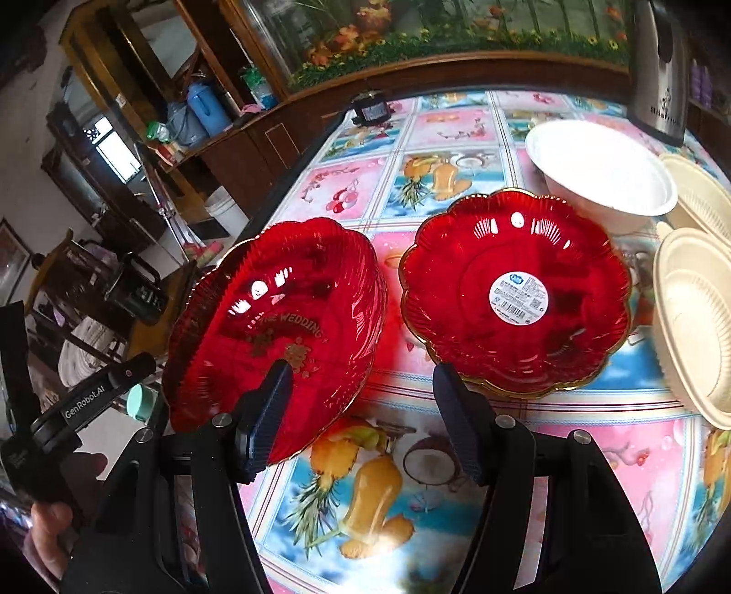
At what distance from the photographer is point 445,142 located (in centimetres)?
31.8

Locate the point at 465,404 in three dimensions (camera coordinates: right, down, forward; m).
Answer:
(0.031, 0.032, 0.077)

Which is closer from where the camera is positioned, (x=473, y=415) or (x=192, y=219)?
(x=473, y=415)

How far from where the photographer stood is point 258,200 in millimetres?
1504

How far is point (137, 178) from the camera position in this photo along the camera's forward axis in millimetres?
3057

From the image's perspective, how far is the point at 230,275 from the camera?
254mm

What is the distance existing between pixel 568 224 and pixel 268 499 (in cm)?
29.3

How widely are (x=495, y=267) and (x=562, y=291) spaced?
54 millimetres

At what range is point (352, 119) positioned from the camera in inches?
17.08

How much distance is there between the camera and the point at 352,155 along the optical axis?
37.6cm

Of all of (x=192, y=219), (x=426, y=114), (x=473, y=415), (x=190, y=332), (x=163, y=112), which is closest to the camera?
(x=473, y=415)

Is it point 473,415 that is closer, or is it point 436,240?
point 473,415

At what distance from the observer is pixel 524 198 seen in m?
0.186

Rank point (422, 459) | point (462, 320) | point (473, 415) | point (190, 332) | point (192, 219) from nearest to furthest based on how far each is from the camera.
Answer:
point (473, 415)
point (422, 459)
point (462, 320)
point (190, 332)
point (192, 219)

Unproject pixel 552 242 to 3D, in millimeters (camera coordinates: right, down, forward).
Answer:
(145, -43, 177)

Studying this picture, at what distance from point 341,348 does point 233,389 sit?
10.1cm

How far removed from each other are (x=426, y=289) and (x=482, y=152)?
0.217m

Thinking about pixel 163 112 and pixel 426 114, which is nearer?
pixel 426 114

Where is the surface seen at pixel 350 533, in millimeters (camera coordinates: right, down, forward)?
(-7, 140, 125)

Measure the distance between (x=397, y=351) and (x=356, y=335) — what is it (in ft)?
0.109

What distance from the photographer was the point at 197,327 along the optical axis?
233 millimetres

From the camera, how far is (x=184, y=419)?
16.4 centimetres

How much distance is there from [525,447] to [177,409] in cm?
22.2
